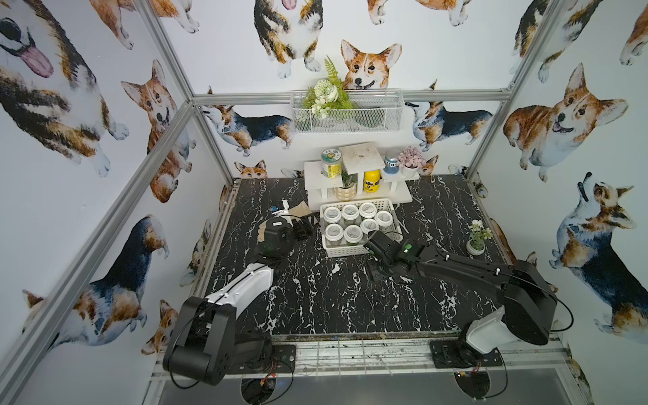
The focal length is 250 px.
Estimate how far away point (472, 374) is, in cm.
74.7
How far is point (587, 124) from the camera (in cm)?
69.2
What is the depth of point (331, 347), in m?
0.782
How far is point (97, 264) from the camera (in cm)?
53.5
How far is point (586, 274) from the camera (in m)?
0.698
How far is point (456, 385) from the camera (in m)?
0.712
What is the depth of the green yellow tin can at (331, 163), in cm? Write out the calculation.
Endpoints: (331, 148), (331, 178)
Real size ≈ 11.6 cm
Size in pixels = 178 − 148 = 30 px
Distance = focal length × real size ÷ size in pixels = 250 × 11.6 ÷ 30 = 96.7 cm
